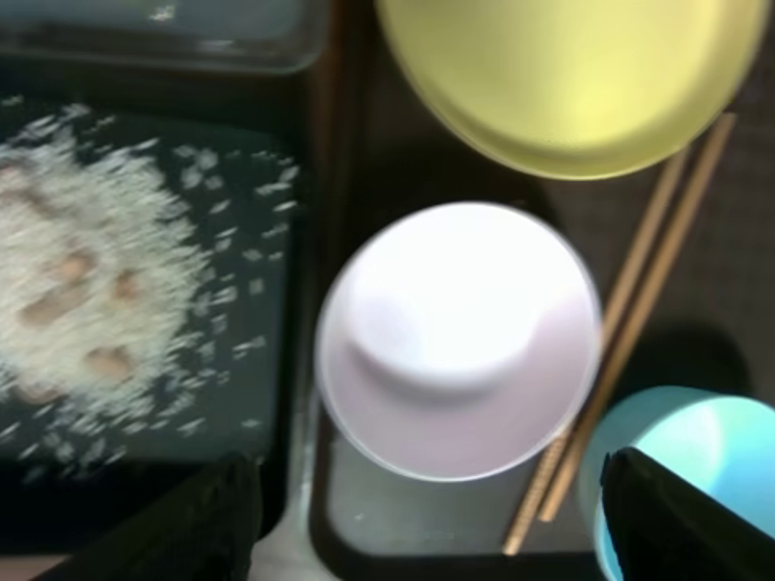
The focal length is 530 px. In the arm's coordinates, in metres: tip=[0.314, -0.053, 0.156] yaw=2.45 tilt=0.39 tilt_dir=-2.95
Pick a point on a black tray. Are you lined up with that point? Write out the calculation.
Black tray: pixel (397, 526)
Where the gripper would land: (349, 324)
Offset right in the picture ≈ 0.027 m
Offset up in the picture ≈ -0.119 m
Picture right, in the arm's axes = (cos(yaw), sin(yaw)) = (cos(2.45), sin(2.45)) = (-0.770, 0.638)
Picture up, in the arm's axes = (-sin(yaw), cos(yaw)) = (-0.638, -0.770)
Move = offset right · picture right + offset up · picture up = 0.027 · (-0.770, 0.638) + (-0.119) · (-0.638, -0.770) = (0.055, 0.109) m
New position = tip + move = (0.314, -0.053) + (0.055, 0.109) = (0.369, 0.056) m
Length of the move = √(0.055² + 0.109²) = 0.122 m
Lined up (within 0.02 m)? 0.122 ≥ 0.02, so no
